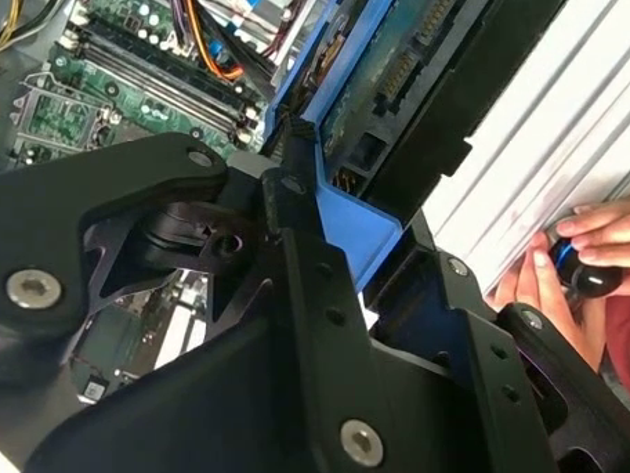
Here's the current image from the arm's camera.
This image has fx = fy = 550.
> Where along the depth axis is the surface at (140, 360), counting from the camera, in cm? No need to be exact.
The surface at (140, 360) sits about 46 cm away.
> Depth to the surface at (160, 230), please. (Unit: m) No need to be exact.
That's 0.11 m.
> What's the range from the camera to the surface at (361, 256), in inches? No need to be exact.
That's 5 in.
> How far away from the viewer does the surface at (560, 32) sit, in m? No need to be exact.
It's 0.43 m away.
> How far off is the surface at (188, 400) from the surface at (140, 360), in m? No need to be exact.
roughly 0.41 m
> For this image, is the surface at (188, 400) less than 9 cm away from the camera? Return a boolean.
true
